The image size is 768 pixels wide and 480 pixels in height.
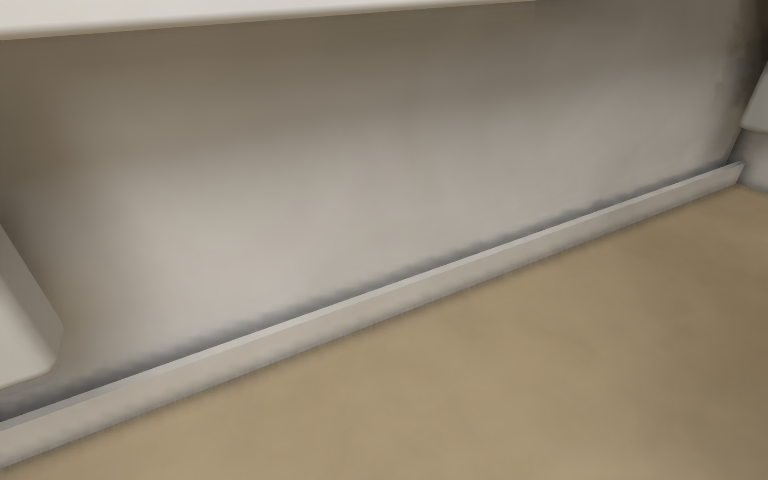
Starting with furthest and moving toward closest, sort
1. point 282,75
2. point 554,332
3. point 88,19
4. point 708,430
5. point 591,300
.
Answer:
point 591,300, point 554,332, point 708,430, point 282,75, point 88,19

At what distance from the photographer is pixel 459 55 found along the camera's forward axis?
0.777 m

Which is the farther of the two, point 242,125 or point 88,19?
point 242,125

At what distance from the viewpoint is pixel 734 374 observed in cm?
80.3

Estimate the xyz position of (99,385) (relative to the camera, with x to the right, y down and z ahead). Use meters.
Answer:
(-0.525, 0.269, 0.761)

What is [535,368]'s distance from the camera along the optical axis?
0.826 m

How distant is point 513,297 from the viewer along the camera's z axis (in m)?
1.004

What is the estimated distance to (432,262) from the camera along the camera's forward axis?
1022 millimetres

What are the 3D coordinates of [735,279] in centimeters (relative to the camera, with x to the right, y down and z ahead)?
(88.6, 10.0, 103.9)

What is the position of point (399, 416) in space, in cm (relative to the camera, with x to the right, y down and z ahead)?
(2.8, 31.9, 74.5)

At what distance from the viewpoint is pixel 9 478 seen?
0.670m

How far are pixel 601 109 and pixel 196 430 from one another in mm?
1147

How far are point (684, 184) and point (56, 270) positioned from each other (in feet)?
5.317

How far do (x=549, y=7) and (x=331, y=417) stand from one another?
0.893m

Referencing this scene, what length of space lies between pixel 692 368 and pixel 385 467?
63.7 cm

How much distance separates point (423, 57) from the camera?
0.744m

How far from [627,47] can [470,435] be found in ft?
3.076

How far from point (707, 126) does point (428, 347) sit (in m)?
1.191

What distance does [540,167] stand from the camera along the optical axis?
3.404 feet

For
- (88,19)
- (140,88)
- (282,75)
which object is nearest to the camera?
(88,19)

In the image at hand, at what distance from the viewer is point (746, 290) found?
1.004 meters

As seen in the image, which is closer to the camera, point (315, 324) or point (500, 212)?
point (315, 324)

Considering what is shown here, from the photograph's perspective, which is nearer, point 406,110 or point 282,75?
point 282,75
